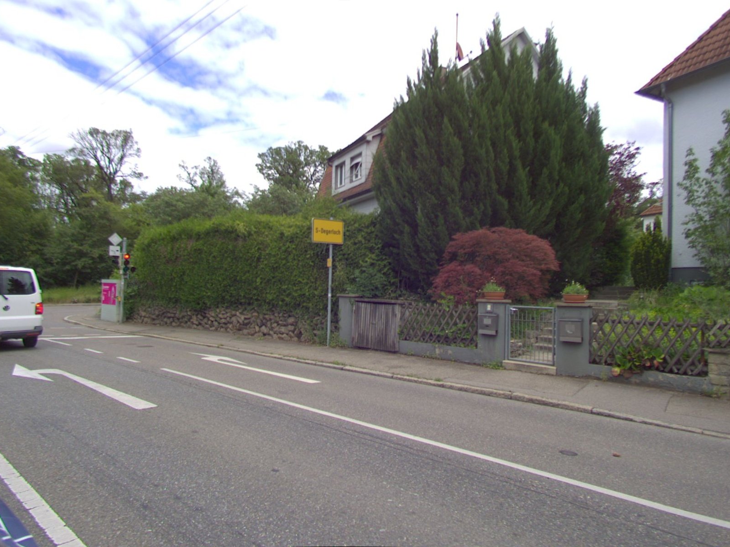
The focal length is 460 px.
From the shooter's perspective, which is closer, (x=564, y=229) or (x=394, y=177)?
(x=394, y=177)

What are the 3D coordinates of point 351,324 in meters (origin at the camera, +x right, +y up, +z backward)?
(-0.35, -1.25, -11.53)

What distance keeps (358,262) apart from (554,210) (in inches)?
214

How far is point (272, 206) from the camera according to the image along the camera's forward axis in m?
21.5

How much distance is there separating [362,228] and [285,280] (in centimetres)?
269

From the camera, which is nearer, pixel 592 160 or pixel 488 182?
pixel 488 182

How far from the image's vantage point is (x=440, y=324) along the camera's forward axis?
10130mm

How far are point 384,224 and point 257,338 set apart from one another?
5500mm

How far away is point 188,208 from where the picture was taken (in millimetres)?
19396

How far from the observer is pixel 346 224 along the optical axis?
12.3 meters

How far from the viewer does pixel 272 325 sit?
1380cm

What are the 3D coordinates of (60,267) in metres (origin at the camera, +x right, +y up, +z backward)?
(-28.26, 0.57, -41.16)

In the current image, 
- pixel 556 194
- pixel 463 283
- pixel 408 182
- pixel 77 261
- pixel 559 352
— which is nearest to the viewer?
pixel 559 352

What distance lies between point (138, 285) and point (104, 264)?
27.6 m

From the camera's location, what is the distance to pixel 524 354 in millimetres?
9664

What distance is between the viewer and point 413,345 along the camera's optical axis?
33.9 feet

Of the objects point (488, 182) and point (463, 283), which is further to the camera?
point (488, 182)

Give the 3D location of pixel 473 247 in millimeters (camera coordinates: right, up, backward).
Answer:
(2541, 595, -10781)

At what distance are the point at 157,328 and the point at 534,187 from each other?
14.6m

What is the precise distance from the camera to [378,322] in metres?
11.0

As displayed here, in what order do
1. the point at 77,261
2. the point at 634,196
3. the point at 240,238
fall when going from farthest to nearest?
the point at 77,261, the point at 634,196, the point at 240,238

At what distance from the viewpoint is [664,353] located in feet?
24.0

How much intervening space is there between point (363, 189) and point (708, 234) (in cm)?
1146
